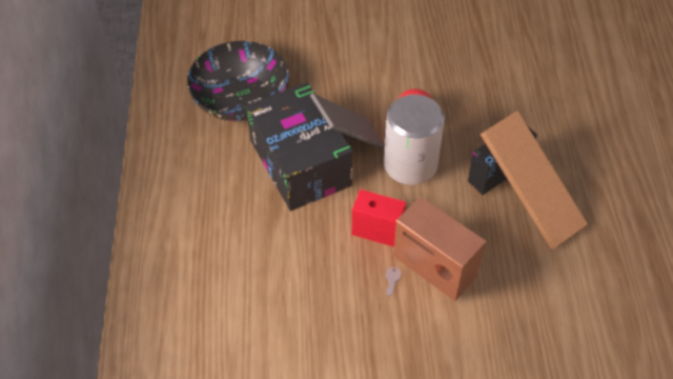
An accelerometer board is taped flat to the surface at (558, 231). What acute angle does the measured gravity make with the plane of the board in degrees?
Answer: 60
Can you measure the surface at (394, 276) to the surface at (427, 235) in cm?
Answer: 9.0
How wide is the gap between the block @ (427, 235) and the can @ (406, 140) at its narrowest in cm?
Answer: 7.6
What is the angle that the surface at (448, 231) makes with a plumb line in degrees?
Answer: 90
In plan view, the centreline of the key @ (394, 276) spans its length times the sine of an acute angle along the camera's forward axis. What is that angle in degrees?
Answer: 76
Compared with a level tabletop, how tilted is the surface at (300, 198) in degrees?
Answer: 90
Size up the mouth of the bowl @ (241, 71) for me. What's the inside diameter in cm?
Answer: 14.3
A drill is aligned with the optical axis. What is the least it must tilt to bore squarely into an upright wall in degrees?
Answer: 54
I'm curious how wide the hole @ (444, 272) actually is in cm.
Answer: 2.8
